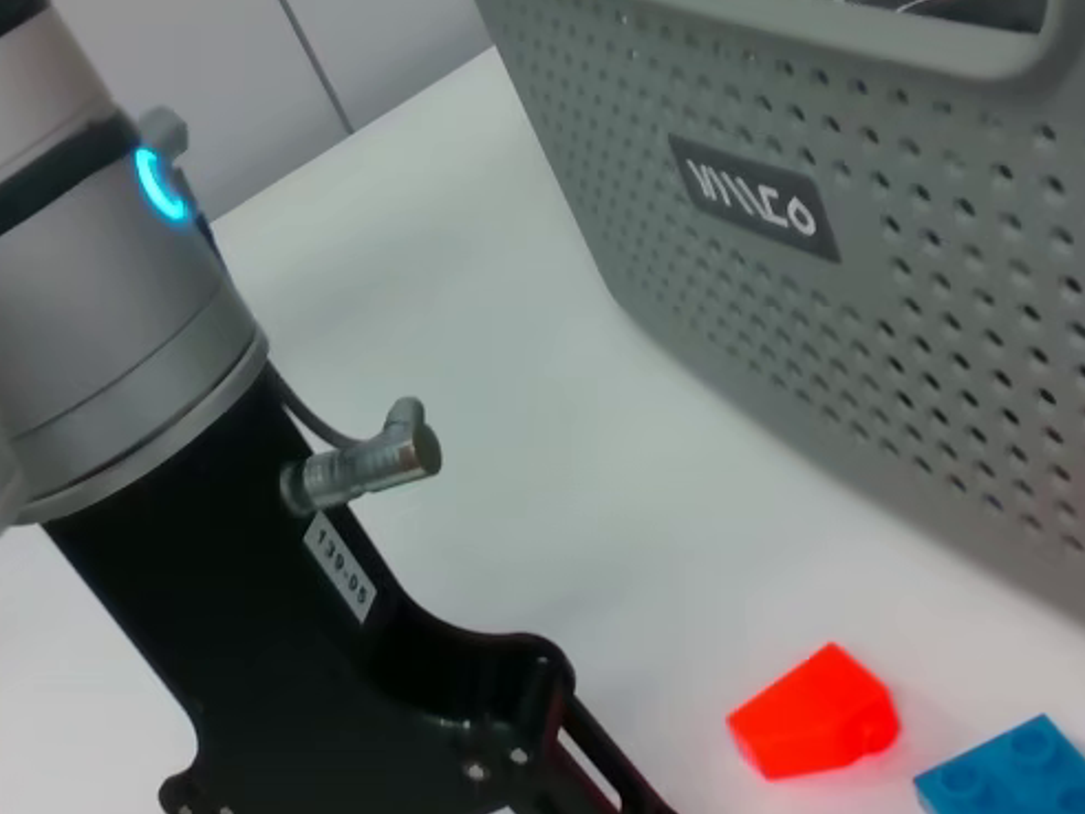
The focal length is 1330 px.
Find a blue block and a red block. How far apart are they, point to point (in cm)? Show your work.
Blue block: pixel (1015, 812), depth ≈ 26.6 cm
Red block: pixel (810, 711), depth ≈ 29.6 cm
Gap across the image ≈ 3.3 cm
Depth gap = 29.6 − 26.6 = 3.0 cm
Straight-line distance = √(gap across the image² + depth gap²) = √(3.3² + 3.0²) = 4.5 cm
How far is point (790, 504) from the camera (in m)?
0.364
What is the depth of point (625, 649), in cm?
35.2
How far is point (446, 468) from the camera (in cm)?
44.1
